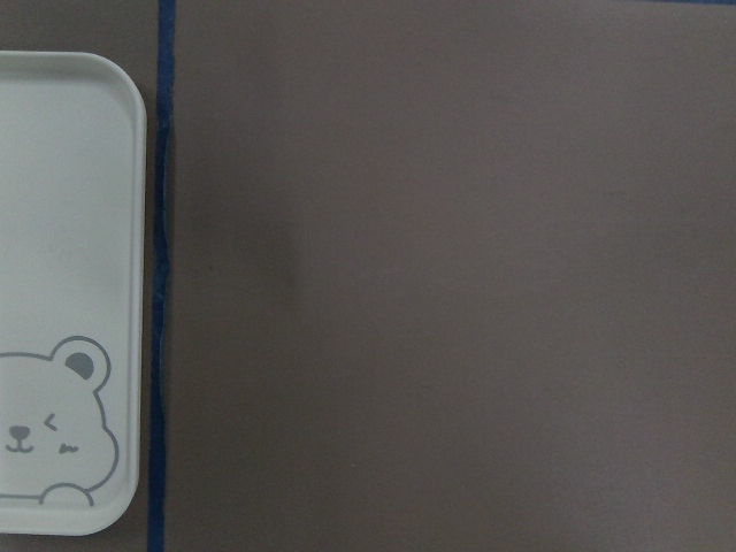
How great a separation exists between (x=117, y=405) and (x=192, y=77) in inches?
7.55

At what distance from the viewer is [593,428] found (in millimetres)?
318

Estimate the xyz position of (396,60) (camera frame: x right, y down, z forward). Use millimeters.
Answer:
(16, -124, 303)

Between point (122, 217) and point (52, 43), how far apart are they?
4.13 inches

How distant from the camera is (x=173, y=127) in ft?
0.992

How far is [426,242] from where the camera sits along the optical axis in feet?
1.014

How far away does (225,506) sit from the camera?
316 millimetres

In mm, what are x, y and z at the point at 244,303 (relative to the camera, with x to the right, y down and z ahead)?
(-72, 14, 309)

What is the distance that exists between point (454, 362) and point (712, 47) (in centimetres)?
23.4

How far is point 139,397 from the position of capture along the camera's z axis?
308 millimetres

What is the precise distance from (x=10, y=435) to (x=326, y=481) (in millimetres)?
184

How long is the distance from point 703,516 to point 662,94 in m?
0.253

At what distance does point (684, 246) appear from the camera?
0.312 metres

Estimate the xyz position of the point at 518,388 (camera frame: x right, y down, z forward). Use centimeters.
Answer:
(8.8, 6.4, 31.5)

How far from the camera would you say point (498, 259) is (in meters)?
0.311

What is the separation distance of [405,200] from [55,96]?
0.204 m

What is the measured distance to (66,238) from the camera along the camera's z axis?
30.3cm

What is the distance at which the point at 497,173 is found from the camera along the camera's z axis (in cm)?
30.7

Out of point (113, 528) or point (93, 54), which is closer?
point (93, 54)

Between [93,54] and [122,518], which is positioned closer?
[93,54]
